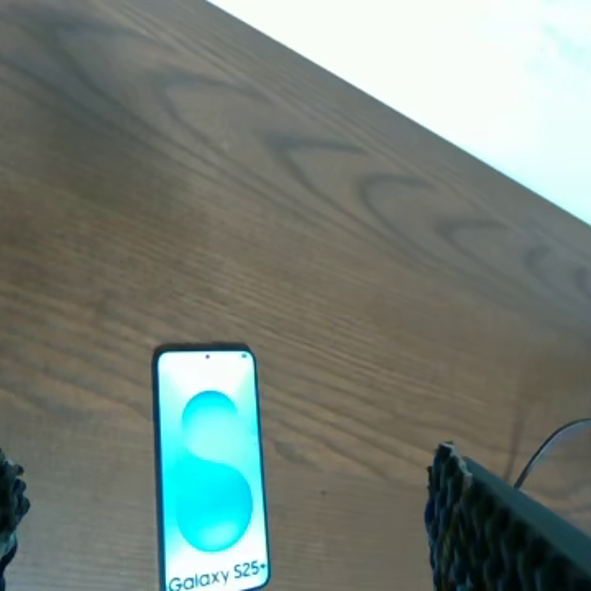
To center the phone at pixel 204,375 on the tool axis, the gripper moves 1.7 centimeters to the left and 13.3 centimeters down.
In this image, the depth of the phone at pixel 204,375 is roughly 35.8 centimeters.
